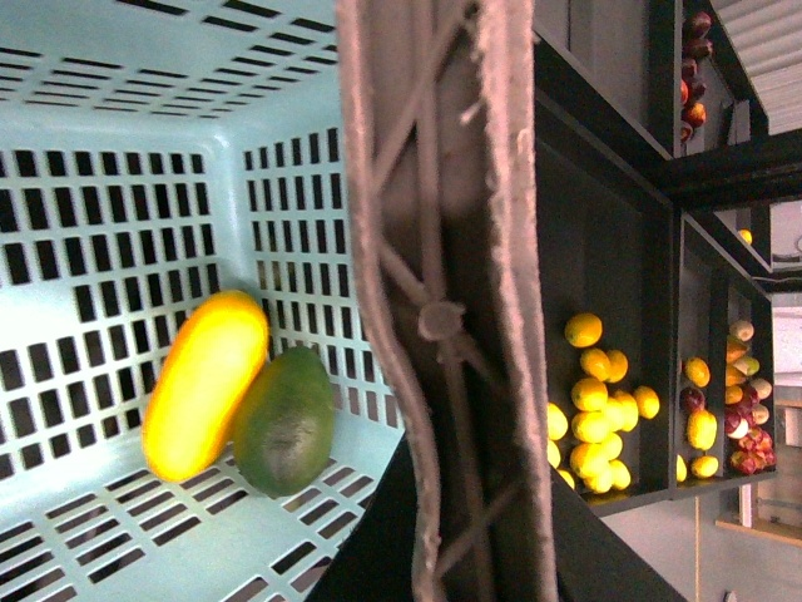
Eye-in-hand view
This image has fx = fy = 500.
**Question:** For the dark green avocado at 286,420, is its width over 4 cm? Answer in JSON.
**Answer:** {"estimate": true}

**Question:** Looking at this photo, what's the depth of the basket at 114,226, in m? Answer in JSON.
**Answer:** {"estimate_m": 0.28}

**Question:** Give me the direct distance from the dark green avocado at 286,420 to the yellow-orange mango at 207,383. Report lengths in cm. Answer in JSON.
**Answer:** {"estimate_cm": 5}

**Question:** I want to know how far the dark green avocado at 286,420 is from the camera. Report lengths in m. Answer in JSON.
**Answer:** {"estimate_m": 0.28}

